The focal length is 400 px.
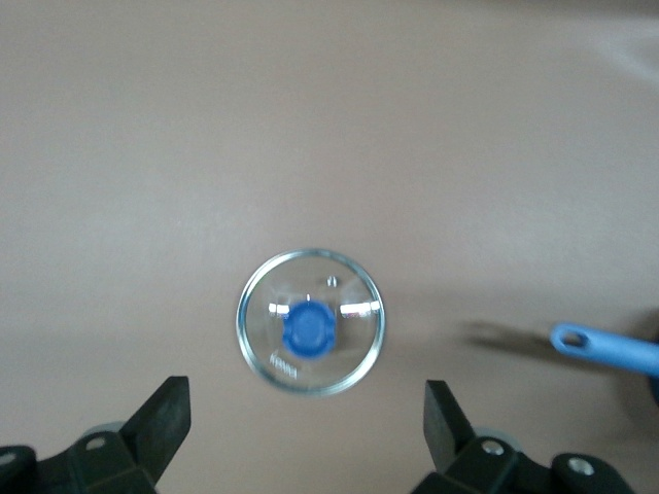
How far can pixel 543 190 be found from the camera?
19.06 inches

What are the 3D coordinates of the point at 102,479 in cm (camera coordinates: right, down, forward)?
(-5.0, 4.9, 8.5)

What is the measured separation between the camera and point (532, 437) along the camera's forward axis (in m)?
0.48

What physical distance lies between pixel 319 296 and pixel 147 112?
0.991ft

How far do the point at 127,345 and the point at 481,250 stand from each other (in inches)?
17.18

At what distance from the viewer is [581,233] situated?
484mm

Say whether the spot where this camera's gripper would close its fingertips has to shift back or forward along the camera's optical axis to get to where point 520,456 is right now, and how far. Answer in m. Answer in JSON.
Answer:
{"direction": "back", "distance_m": 0.059}

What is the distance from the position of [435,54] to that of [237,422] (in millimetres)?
504

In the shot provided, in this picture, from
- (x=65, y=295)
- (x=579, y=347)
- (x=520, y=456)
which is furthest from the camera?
(x=65, y=295)

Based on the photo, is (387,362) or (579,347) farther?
(387,362)

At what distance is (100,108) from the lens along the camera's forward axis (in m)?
0.47

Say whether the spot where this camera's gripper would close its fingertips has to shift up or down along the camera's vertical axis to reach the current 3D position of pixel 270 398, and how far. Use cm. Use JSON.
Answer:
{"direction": "down", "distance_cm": 11.2}

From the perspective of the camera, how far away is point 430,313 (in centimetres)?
47.7

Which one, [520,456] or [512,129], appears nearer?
[520,456]

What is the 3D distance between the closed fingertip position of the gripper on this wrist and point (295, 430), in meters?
0.34

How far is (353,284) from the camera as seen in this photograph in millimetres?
475

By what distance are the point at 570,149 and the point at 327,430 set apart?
0.45m

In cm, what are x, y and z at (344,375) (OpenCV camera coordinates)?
(1.4, 14.6, 47.2)

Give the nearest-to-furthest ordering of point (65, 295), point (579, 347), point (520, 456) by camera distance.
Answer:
point (520, 456) → point (579, 347) → point (65, 295)

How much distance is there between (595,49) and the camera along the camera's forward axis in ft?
1.61

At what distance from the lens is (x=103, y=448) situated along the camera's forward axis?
102mm

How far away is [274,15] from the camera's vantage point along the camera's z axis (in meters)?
0.48

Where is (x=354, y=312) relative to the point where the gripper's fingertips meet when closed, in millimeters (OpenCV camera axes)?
(36, 10, 310)

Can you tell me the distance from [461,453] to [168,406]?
0.09 m

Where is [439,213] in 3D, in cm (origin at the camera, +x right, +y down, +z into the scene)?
(12.8, -4.6, 48.0)

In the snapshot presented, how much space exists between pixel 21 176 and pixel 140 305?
209mm

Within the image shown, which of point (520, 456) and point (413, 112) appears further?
point (413, 112)
